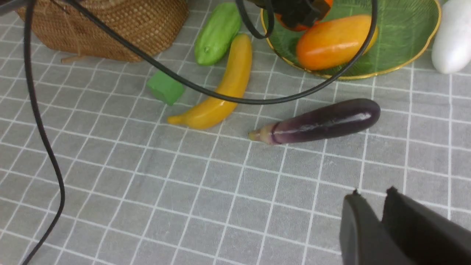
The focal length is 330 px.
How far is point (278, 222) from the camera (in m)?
0.40
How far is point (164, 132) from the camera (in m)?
0.49
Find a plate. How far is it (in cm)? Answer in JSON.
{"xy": [409, 17], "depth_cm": 51.0}
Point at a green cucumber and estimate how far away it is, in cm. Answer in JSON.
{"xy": [219, 30], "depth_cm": 51.1}
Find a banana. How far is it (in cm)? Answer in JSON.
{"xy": [208, 113], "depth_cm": 45.8}
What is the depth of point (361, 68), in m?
0.48
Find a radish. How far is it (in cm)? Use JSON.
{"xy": [452, 44], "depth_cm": 43.3}
